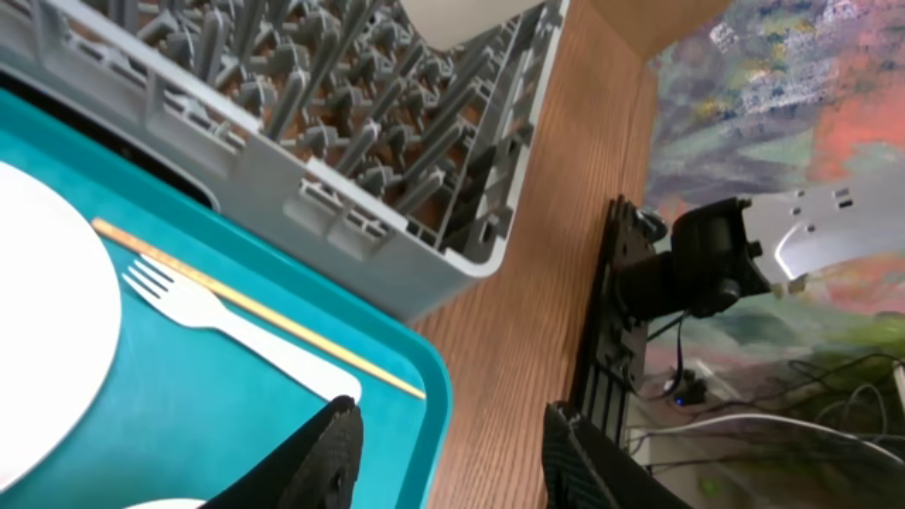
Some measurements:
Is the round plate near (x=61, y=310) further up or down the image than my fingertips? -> In the image, the round plate near (x=61, y=310) appears further up.
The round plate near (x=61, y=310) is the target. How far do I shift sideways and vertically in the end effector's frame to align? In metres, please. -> It's 0.206 m to the left and 0.059 m down.
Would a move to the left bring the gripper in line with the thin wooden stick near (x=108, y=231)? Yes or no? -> yes
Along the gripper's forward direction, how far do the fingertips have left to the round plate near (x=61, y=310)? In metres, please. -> About 0.131 m along the axis.
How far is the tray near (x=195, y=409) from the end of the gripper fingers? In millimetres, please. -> That's about 233 mm.
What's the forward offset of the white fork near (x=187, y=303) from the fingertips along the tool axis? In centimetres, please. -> Estimated 16.5 cm.
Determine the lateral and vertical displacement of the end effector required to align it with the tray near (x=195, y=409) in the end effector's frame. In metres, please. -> The sideways and vertical offset from the gripper's axis to the tray near (x=195, y=409) is 0.150 m to the left and 0.124 m down.
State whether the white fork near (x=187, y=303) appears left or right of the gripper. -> Going by the photo, left.
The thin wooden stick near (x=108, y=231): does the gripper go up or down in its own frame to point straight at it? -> Go down.
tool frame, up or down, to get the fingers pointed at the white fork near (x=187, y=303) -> For pointing at the white fork near (x=187, y=303), the required vertical shift in the gripper's frame is down.
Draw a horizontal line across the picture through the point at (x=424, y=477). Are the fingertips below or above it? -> In the picture, the fingertips are above the point at (x=424, y=477).
